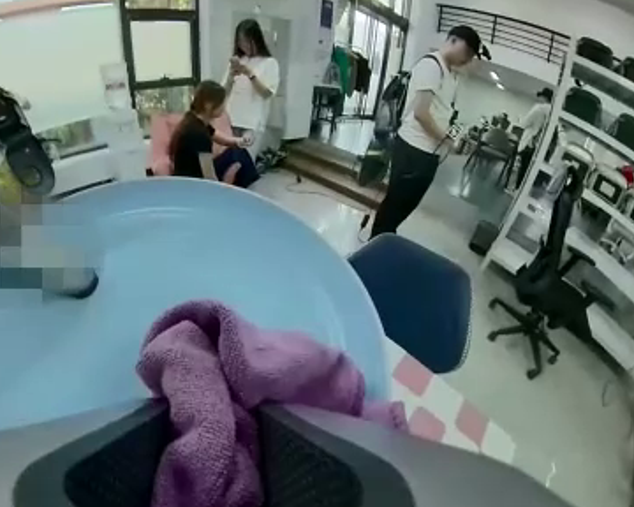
Does the purple cloth located at (x=212, y=419) sit beyond the 0.1 ft mark from the camera? Return a boolean. Answer: true
What's the depth of the spot at (x=289, y=205) in this frame? Answer: 9.5 ft
Does the spot at (x=2, y=74) lie farther from the camera than the spot at (x=296, y=148)? Return a boolean. Answer: false
